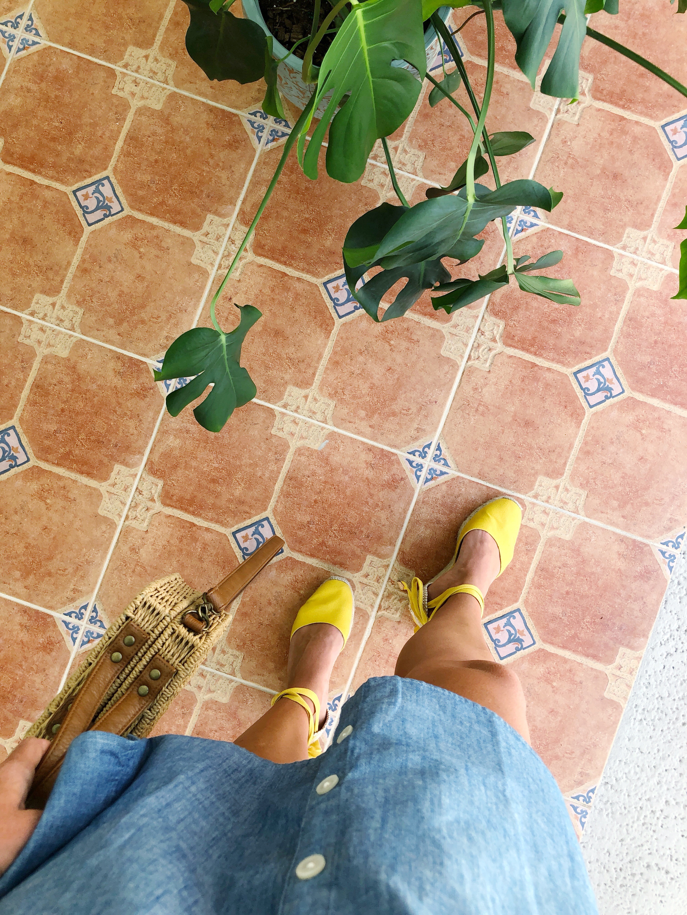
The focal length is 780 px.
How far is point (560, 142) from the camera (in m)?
0.971
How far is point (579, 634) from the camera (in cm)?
97.4
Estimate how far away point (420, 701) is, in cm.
61.6
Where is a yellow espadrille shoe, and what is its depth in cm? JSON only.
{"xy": [334, 615], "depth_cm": 92.7}
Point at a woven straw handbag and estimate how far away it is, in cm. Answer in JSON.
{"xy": [140, 663], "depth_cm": 71.9}
